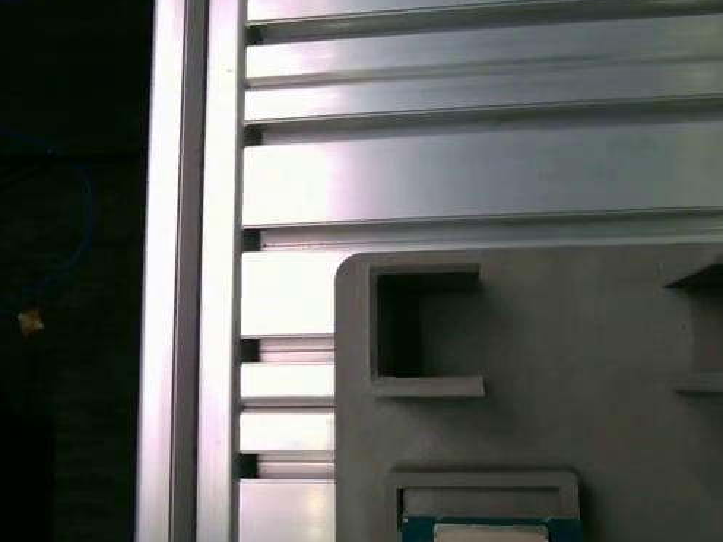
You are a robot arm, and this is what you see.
Question: What depth does the camera see the spot at [260, 46] at?
Answer: Roughly 0.226 m.

Question: Which is farther from the spot the photo was taken from, the spot at [19, 211] or the spot at [647, 218]?
Answer: The spot at [19, 211].

Question: What's the distance from my viewpoint to the spot at [411, 105]?
Answer: Roughly 0.211 m.

Question: Distance of the spot at [240, 18] from the lens?
Answer: Roughly 0.227 m.

Question: depth from camera for the spot at [282, 230]
Answer: Roughly 0.211 m.

Question: What's the spatial distance between the spot at [647, 218] and the spot at [260, 46]?
Answer: Roughly 0.155 m.

Question: Please report the distance between the lens and the spot at [257, 418].
Answer: Roughly 0.199 m.

Question: How far apart, point to point, are the spot at [282, 230] and the spot at [240, 18]?
Answer: Roughly 0.084 m.

